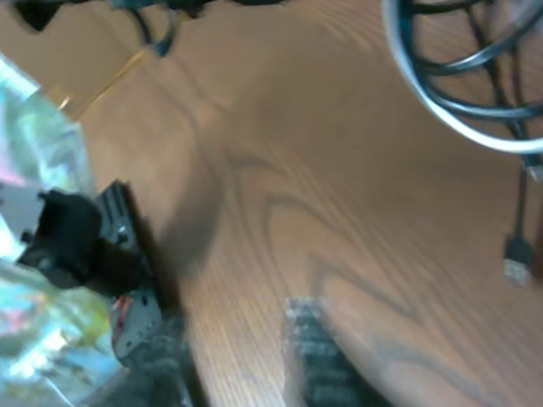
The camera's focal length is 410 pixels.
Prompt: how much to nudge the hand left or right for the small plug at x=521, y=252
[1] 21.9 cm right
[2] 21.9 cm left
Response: 1

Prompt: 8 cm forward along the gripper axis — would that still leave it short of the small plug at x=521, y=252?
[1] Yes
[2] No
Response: 1

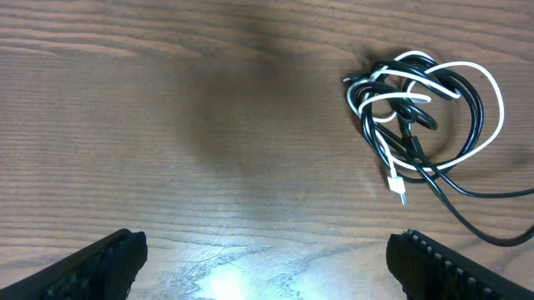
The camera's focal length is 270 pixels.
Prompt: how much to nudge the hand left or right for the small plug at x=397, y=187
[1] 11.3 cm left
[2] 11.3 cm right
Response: 2

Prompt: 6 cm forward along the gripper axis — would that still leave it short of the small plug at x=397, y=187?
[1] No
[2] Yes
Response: 2

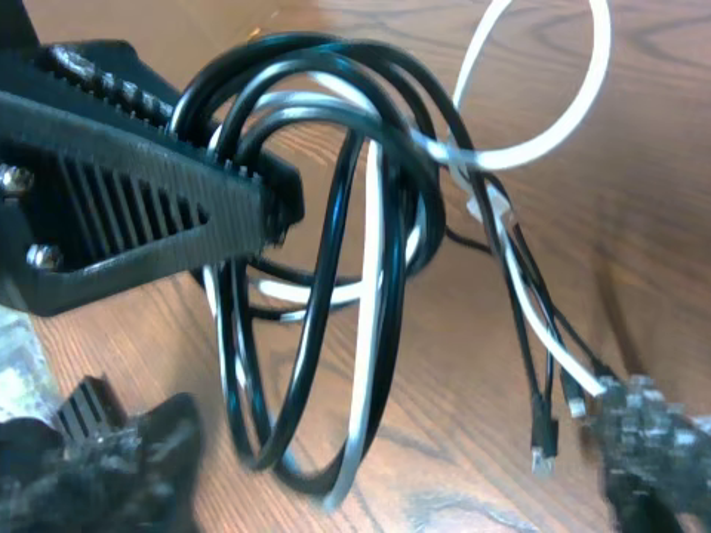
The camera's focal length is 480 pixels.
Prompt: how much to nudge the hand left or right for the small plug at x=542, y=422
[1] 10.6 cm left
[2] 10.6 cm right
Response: 2

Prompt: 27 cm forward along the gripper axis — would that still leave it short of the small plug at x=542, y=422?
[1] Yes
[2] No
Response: 2

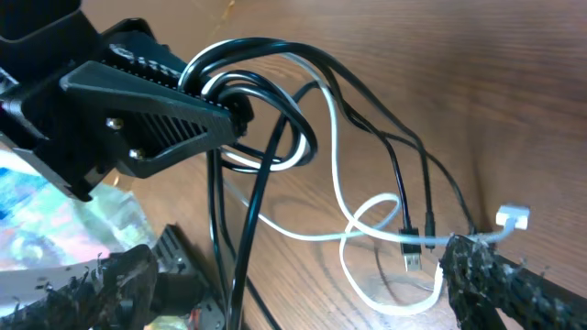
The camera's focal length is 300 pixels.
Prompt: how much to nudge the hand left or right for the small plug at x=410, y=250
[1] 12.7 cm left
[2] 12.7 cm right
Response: 2

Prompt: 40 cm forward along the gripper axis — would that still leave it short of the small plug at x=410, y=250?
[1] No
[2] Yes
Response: 1

